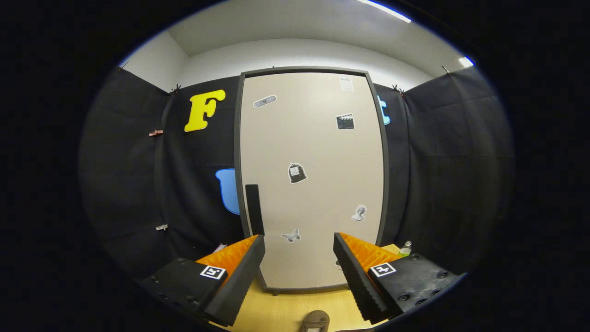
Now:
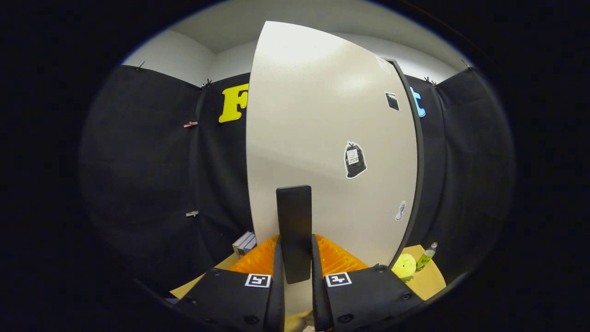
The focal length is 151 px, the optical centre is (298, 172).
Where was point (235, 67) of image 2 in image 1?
[206, 73]
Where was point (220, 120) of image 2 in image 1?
[186, 129]
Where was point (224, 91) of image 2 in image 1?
[192, 98]
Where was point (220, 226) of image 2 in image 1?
[191, 239]
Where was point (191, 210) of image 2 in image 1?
[160, 224]
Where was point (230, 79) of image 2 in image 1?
[199, 85]
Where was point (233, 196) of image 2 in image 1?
[200, 208]
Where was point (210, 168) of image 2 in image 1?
[176, 179]
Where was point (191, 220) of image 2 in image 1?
[162, 234]
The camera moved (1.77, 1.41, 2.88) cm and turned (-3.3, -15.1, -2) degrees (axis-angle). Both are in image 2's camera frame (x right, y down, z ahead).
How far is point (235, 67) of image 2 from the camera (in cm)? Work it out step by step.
In image 1: (206, 73)
Lens distortion: too large to triangulate
Depth by eye ≈ 87.8 cm
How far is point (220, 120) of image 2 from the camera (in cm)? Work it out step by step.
In image 1: (186, 129)
Lens distortion: too large to triangulate
Depth by eye ≈ 84.2 cm
